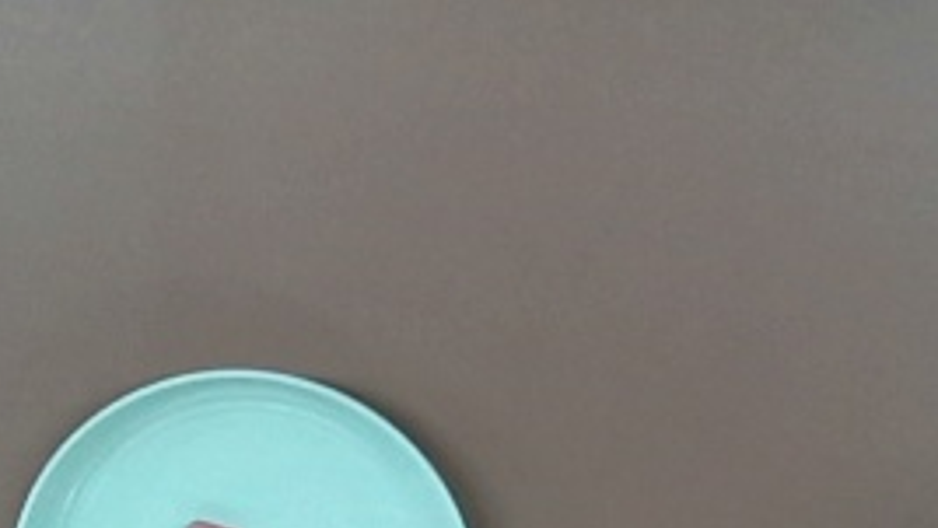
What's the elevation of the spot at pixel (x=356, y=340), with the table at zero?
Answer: Roughly 0.0 centimetres
